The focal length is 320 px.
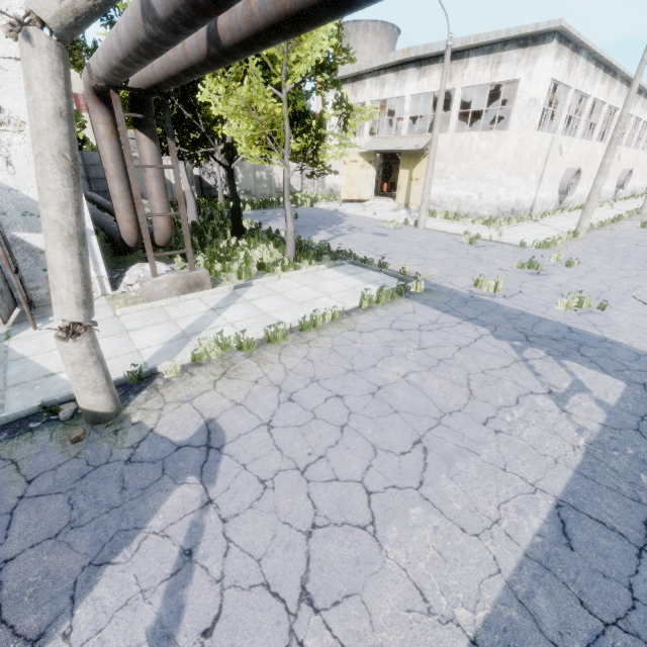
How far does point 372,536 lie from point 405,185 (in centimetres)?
2734

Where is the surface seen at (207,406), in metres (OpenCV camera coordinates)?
(-1.83, 1.32, 5.11)

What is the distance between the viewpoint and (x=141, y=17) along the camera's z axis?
156 inches

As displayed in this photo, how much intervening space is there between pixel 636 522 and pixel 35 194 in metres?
12.1

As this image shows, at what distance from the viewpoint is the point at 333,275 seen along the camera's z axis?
11086mm

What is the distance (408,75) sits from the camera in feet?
77.8

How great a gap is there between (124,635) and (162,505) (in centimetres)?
112

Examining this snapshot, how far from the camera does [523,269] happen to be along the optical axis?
12.3 m

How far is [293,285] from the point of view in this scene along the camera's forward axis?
33.2 feet

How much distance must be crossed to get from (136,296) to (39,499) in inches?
249

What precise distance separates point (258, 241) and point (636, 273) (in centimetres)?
1532

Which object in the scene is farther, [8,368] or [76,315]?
[8,368]

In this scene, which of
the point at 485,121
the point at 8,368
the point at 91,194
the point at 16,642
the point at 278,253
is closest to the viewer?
the point at 16,642

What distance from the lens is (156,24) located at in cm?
384

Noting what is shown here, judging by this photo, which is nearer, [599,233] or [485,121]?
[599,233]

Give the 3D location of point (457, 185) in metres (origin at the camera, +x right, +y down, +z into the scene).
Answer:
(9.59, -9.88, 23.17)

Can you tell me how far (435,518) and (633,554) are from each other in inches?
76.9

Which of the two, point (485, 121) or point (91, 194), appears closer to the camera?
point (91, 194)

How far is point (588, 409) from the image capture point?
17.2 feet

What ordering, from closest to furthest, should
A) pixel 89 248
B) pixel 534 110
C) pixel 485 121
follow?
pixel 89 248, pixel 534 110, pixel 485 121

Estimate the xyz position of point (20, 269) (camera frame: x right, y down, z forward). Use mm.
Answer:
(-7323, -1308, 7824)

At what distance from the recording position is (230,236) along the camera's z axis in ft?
53.2

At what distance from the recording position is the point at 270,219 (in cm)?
2089
